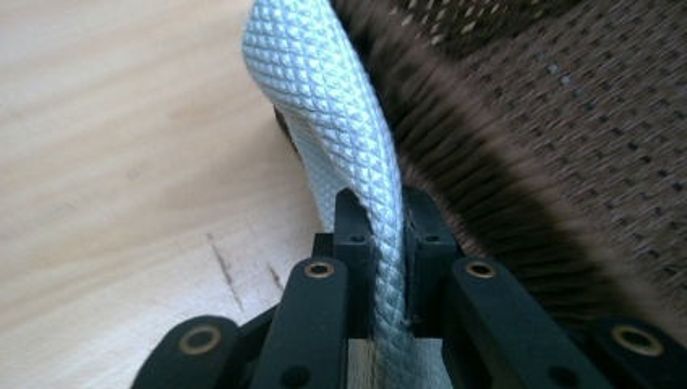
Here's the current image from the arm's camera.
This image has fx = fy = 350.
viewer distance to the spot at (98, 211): 0.183 m
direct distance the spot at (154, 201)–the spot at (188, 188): 0.018 m
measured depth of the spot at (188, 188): 0.192 m
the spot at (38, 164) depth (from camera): 0.191 m
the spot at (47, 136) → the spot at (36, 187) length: 0.032 m
